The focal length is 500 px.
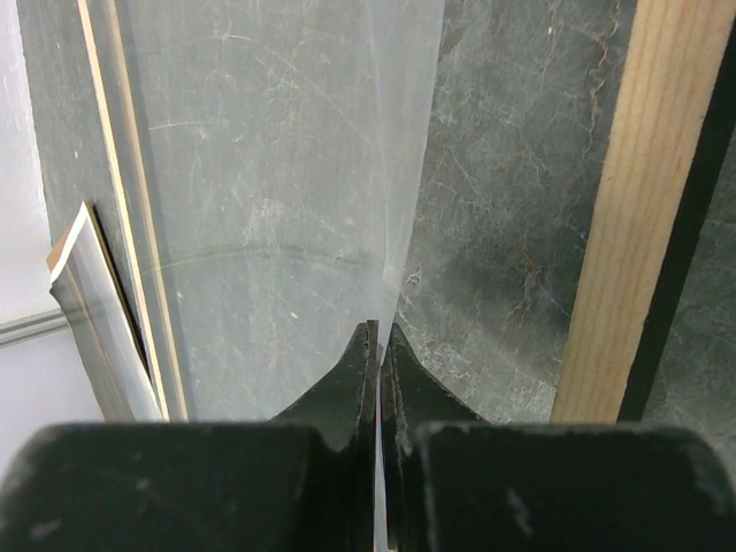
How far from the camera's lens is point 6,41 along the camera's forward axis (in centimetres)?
54.1

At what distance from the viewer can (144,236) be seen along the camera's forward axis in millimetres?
386

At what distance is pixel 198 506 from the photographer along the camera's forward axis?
0.101 feet

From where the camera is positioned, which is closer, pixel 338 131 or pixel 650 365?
pixel 650 365

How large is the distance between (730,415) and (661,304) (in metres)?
0.03

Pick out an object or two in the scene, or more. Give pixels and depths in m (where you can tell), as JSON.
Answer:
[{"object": "clear pane", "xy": [282, 173]}, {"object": "frame rail", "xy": [650, 196], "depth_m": 0.101}]

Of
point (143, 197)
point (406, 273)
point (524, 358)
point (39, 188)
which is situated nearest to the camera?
point (524, 358)

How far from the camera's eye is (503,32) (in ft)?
0.40

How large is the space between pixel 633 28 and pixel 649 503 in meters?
0.10

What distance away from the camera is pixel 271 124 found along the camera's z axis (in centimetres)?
21.2

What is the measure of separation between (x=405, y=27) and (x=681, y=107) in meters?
0.08

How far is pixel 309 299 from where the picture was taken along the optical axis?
0.745 ft

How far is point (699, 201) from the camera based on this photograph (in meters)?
0.10

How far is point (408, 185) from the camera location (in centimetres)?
16.1

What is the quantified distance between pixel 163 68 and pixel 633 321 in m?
0.27

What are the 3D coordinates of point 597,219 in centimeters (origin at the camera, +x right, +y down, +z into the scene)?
(5.2, -1.3, 11.1)

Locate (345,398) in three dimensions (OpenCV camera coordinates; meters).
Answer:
(-0.004, 0.022, 0.088)

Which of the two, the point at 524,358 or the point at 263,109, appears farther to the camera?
the point at 263,109
